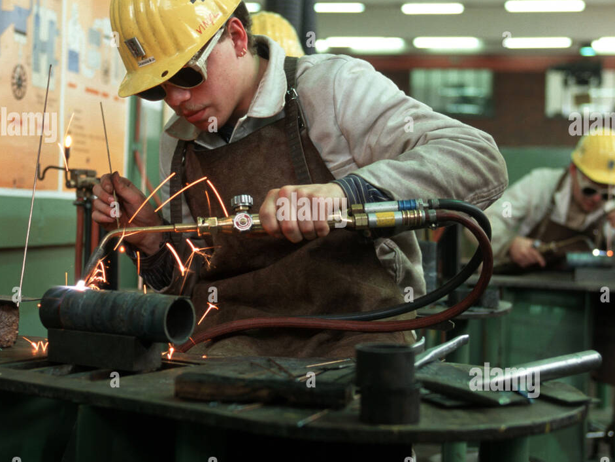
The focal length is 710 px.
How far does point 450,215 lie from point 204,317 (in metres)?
0.76

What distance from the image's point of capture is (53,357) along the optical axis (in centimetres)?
139

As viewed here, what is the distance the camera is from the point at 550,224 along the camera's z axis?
4562 millimetres

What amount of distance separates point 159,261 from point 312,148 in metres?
0.55

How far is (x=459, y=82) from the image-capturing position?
13811 millimetres

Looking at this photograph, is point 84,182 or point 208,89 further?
point 84,182

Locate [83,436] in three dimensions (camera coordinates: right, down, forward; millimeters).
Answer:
(-364, 334, 1153)

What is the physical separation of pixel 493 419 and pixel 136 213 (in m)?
1.17

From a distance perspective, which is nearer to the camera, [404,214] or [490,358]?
[404,214]

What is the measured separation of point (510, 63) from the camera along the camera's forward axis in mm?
13325

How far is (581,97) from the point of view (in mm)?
4990

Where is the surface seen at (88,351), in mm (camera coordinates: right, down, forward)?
(-411, 225, 1337)

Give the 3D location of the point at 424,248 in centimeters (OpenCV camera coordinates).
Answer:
(43, 6, 261)

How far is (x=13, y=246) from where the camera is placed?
7.78 feet

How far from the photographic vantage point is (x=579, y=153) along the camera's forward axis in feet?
14.7

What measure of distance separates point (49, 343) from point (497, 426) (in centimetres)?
87

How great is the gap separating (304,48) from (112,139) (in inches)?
47.4

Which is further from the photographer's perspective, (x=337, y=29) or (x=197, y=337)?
(x=337, y=29)

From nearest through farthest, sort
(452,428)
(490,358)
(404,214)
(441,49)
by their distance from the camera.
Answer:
(452,428) → (404,214) → (490,358) → (441,49)

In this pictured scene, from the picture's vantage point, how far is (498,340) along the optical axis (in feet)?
11.5

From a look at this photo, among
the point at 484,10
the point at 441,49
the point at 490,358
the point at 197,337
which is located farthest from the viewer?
the point at 441,49

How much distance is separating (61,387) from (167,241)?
0.87 m

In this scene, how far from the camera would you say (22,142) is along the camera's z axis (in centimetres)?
239
